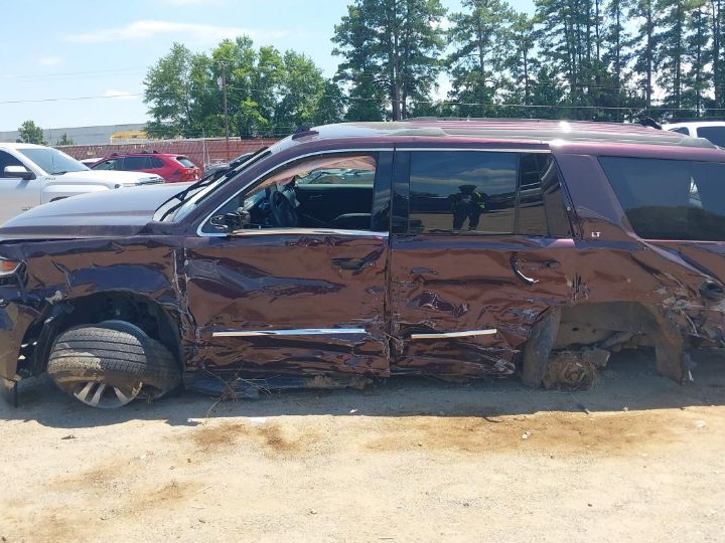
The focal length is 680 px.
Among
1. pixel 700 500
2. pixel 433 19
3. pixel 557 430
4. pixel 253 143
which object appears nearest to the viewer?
pixel 700 500

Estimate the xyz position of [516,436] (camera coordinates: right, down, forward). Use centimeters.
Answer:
(95, 102, 422)

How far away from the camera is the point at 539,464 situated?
388 cm

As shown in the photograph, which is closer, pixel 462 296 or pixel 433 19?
pixel 462 296

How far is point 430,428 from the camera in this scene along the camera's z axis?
4.34 m

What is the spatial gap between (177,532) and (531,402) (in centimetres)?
249

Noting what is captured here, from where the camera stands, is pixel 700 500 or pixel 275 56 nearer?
pixel 700 500

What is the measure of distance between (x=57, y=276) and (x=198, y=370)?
1.10m

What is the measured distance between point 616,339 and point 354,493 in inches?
90.3

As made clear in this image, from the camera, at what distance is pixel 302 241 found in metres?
4.45

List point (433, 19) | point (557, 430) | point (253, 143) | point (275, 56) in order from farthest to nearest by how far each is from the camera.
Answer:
point (275, 56) > point (433, 19) > point (253, 143) > point (557, 430)

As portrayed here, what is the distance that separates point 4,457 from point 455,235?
3.04 m

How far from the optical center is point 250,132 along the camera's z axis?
2585 inches

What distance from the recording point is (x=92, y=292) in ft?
14.7

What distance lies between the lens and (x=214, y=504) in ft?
11.6

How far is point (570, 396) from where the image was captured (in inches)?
188

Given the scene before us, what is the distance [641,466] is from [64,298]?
3.70 m

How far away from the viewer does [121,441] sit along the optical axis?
4.26 meters

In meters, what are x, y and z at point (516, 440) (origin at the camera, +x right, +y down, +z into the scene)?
(0.94, 1.04, 4.17)

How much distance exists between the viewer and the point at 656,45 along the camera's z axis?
57053 millimetres

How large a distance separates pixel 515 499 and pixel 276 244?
2117 mm

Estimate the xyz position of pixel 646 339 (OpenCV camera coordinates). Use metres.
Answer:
(2.03, 0.49, 4.82)
